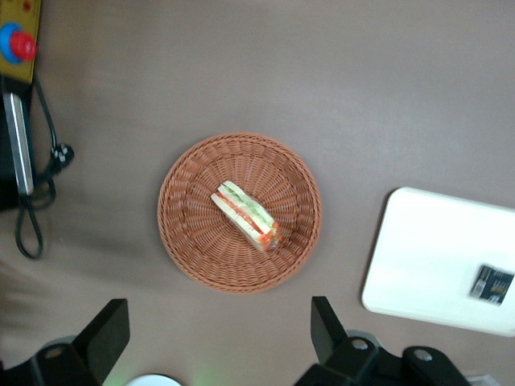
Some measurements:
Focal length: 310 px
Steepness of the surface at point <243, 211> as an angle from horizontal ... 49 deg
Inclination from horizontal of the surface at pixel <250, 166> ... 2 deg
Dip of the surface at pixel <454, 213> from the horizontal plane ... 0 deg
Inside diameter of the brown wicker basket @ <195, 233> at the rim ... 27 cm
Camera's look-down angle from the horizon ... 82 deg
